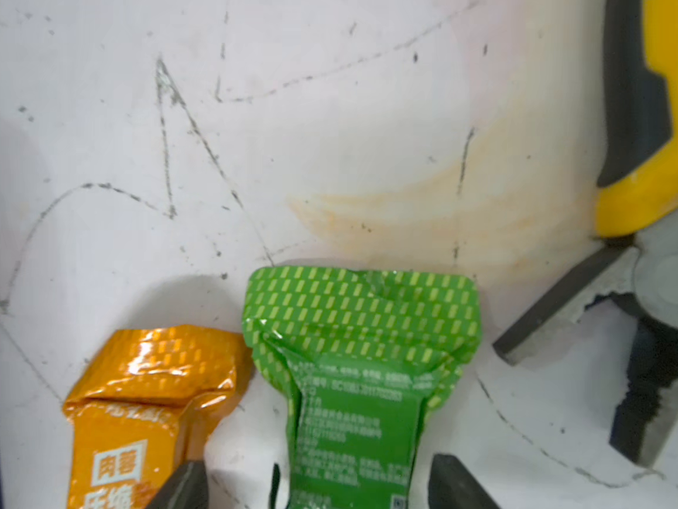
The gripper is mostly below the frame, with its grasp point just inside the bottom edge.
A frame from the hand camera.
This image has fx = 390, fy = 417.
For the tool tip to get to the green packet at (x=364, y=342), move it 1.4 cm right, 1.5 cm up and 3.1 cm forward.
Looking down the gripper's axis, the fingertips are behind the orange packet at (x=146, y=405) by 2.6 cm.
Measured left/right from the fingertips, the orange packet at (x=146, y=405) sits 5.2 cm left.
